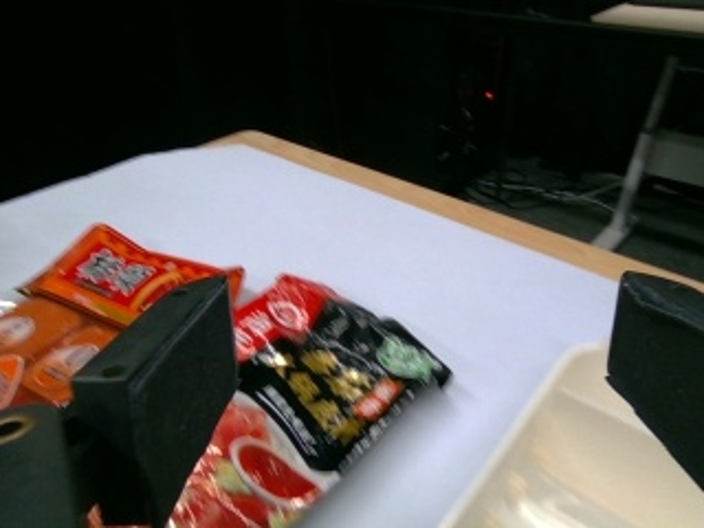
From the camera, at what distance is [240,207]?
0.53m

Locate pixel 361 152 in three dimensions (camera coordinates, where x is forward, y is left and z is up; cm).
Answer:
(178.0, -3.9, 41.3)

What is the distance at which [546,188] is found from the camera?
77.67 inches

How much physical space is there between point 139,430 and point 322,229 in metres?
0.42

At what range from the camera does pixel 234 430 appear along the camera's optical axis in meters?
0.25

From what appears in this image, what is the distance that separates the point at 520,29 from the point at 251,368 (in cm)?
103.5

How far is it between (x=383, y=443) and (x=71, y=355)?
8.31 inches

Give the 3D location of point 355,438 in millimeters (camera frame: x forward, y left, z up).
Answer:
(261, -2, -95)

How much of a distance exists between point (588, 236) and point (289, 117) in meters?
1.13

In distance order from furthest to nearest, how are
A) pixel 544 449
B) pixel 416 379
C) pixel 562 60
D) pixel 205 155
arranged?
1. pixel 562 60
2. pixel 205 155
3. pixel 416 379
4. pixel 544 449

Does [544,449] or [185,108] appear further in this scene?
[185,108]

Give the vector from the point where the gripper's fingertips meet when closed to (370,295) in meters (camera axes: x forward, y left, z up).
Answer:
(0.281, 0.000, -0.020)

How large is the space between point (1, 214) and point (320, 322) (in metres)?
0.41

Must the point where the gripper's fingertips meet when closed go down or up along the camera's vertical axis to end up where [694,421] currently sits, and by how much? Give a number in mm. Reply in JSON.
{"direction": "down", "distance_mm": 18}

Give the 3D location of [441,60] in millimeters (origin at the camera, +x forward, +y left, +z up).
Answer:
(1507, -285, 649)

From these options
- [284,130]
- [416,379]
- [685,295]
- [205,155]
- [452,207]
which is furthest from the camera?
[284,130]

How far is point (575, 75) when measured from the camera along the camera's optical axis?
6.083 feet

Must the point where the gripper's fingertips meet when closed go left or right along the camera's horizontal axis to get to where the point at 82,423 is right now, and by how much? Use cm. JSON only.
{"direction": "left", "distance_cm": 5.0}

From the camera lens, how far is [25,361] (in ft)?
1.04

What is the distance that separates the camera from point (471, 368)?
32.4 cm

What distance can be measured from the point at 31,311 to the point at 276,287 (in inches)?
7.08

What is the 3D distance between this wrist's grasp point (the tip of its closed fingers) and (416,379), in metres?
0.19

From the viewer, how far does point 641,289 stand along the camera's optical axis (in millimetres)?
85

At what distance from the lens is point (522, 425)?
225 millimetres

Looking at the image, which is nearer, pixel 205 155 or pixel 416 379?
pixel 416 379

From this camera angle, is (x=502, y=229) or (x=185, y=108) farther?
(x=185, y=108)

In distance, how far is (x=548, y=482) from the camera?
24.9cm
